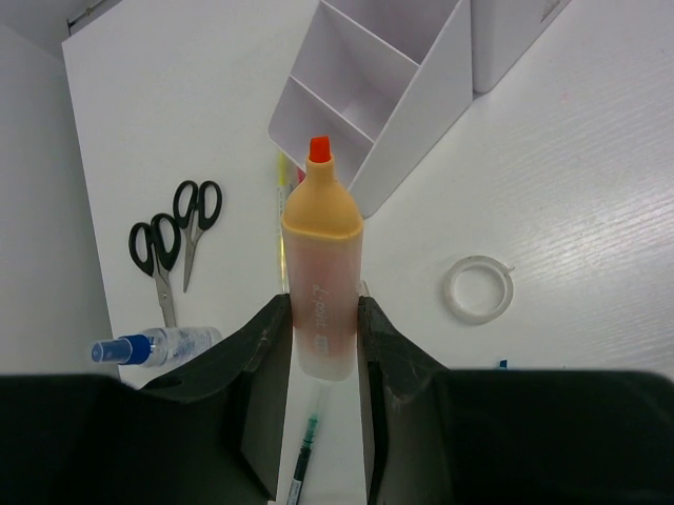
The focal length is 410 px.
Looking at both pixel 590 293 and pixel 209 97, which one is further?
pixel 209 97

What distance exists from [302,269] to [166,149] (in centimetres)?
39.6

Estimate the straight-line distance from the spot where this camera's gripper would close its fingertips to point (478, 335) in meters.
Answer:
0.210

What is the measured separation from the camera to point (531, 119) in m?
0.330

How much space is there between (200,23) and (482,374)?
21.22 inches

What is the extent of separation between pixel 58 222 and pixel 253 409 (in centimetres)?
58.0

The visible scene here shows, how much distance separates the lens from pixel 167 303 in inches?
16.60

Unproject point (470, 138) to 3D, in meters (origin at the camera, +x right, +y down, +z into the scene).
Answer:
(0.109, -0.100, 0.345)

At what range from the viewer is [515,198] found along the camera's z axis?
326mm

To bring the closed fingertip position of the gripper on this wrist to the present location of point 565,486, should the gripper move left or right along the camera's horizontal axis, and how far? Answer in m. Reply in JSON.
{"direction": "right", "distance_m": 0.022}

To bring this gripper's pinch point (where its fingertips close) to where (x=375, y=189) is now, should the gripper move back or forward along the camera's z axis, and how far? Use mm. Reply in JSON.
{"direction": "forward", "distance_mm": 173}

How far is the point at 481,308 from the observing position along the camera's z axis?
32.2cm

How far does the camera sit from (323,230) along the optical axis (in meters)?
0.111

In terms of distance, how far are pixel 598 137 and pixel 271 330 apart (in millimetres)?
318

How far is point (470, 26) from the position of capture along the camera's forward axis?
254mm

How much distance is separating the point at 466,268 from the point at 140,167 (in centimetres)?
37.0

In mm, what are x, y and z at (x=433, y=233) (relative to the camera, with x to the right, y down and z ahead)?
(78, -20, 343)

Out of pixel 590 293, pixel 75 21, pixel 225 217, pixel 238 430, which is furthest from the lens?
pixel 75 21

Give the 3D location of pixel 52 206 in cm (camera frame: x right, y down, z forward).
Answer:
(-37.9, -6.7, 53.5)

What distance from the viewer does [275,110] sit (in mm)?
321

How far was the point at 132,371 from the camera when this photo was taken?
0.430 meters

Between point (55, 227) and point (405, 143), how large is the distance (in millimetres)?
478

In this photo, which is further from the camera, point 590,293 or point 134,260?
point 134,260

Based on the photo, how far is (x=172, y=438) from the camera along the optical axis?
50mm

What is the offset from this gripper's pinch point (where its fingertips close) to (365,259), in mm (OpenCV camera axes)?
(28, -15, 210)

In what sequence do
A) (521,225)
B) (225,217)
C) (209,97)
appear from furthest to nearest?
(209,97), (225,217), (521,225)

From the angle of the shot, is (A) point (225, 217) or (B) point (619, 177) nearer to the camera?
(B) point (619, 177)
